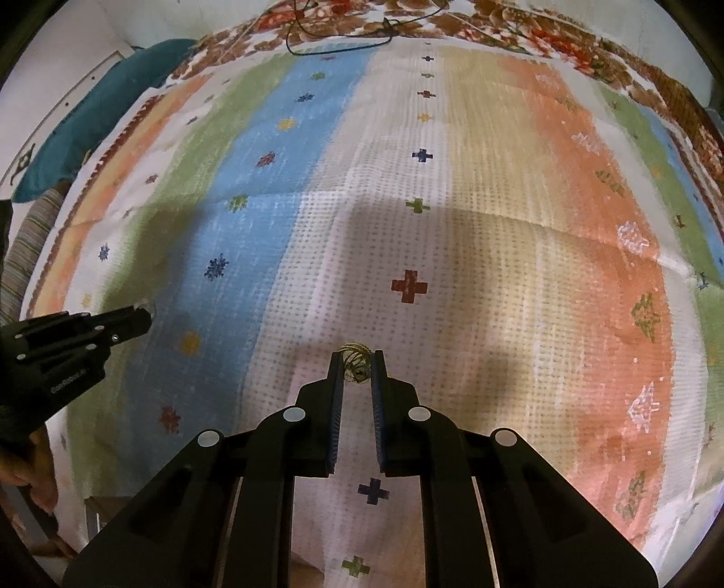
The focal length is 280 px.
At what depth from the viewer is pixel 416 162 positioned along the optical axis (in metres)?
0.19

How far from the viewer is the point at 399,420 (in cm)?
7.8

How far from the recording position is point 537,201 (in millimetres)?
168

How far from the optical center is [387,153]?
202mm

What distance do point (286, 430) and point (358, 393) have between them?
0.07m

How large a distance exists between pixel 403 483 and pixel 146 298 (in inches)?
9.16

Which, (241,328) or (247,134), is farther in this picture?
(247,134)

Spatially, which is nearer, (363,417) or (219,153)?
(363,417)

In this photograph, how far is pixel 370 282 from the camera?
0.529ft

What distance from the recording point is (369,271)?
0.16 m

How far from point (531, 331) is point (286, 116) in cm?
30.2

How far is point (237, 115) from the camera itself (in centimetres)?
27.3

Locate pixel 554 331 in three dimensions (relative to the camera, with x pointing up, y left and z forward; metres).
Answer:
(-0.021, -0.114, 0.134)

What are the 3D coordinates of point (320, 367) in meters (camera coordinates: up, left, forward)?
(-0.039, 0.022, 0.147)

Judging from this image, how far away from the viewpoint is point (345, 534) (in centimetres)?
10.9

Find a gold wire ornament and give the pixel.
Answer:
[354,362]

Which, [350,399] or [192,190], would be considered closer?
[350,399]

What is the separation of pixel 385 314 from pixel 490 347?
0.200ft
